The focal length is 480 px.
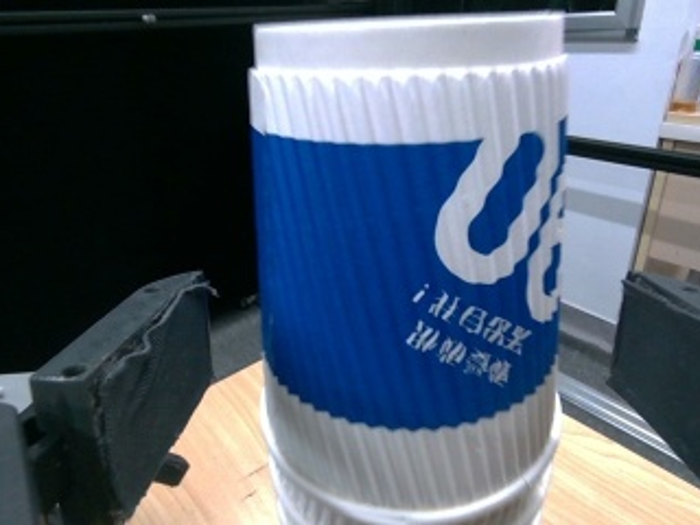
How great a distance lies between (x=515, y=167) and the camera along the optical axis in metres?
0.077

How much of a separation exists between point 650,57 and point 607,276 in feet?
2.093

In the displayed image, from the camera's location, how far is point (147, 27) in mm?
1067

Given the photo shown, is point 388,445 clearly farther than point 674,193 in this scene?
No

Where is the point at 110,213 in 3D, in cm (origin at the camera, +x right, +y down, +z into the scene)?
(-59.7, -12.3, 121.3)

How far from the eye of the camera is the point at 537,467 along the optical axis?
104 millimetres

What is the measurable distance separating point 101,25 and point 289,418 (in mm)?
1163

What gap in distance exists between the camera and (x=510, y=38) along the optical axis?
7.3 cm

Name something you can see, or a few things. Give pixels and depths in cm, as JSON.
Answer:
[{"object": "top cup", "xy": [405, 272], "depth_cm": 8.0}]

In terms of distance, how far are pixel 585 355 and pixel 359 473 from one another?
159.5 centimetres

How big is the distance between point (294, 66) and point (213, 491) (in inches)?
18.33

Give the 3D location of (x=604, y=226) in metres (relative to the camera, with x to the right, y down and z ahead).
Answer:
(0.778, -0.110, 1.410)

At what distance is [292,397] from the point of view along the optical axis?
10.0 cm

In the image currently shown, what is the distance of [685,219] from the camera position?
1273 mm

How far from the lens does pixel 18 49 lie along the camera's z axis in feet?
3.223

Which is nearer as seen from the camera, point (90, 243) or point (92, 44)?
point (92, 44)

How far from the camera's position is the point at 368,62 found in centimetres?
7.3
